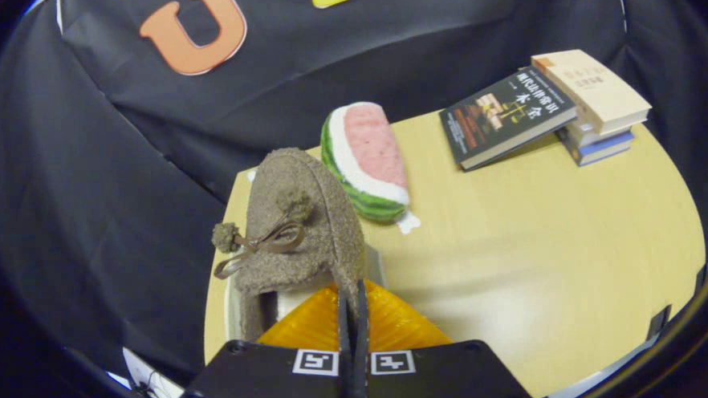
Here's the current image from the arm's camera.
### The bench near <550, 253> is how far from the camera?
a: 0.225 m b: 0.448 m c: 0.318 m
c

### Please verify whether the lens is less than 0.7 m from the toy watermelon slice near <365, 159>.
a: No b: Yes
b

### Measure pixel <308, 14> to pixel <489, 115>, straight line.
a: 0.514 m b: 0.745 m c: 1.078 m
a

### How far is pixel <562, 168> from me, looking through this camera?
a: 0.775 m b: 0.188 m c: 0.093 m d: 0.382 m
d

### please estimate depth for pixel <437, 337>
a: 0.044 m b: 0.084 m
b

